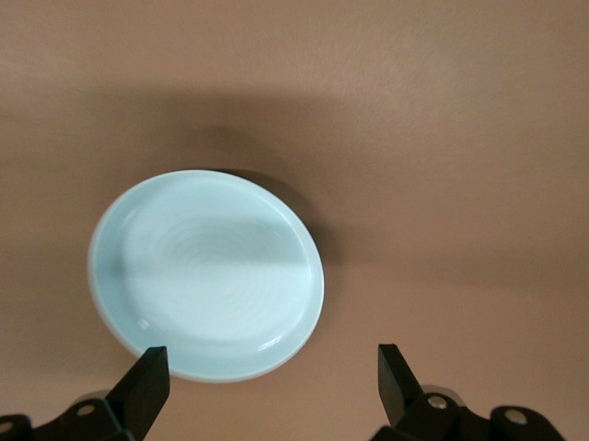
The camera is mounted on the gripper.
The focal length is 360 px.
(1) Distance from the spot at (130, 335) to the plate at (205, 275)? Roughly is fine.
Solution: Roughly 9 cm
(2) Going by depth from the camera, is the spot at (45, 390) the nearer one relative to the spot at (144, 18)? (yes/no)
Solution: No
